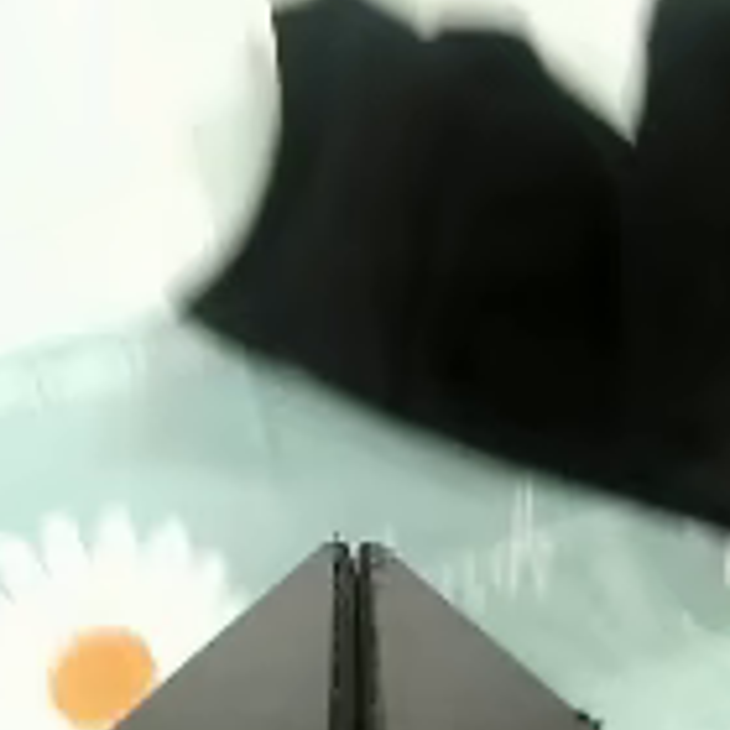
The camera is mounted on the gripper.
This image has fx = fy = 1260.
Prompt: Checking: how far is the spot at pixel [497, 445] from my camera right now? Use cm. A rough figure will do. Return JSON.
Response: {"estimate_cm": 51}

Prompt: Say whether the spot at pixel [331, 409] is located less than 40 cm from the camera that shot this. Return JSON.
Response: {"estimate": false}

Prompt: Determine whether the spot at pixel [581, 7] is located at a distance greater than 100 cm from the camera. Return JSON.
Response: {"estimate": false}

